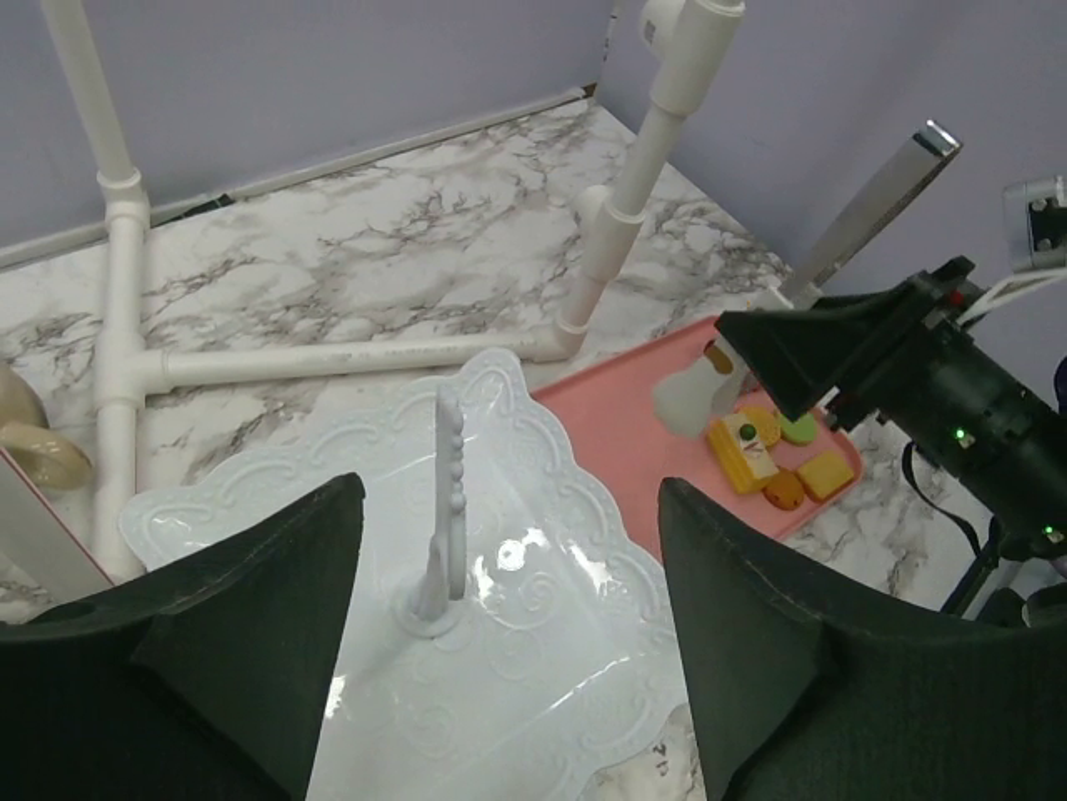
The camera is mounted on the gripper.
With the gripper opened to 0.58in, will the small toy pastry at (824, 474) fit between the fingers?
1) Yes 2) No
2
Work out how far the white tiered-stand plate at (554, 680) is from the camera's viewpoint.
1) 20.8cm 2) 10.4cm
1
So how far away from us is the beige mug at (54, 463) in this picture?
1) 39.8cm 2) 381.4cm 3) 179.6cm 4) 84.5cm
1
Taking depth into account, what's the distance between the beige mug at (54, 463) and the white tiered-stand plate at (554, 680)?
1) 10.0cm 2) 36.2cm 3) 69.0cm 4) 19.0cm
2
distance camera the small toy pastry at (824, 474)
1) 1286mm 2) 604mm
2
